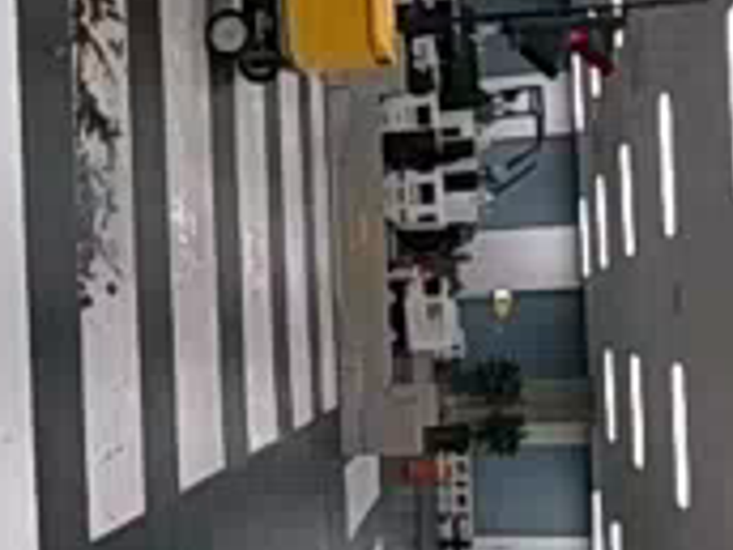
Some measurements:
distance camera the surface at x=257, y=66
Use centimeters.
389.5 centimeters.

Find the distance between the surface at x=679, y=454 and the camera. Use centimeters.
840.0 centimeters.

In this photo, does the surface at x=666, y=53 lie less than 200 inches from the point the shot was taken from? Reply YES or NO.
NO.

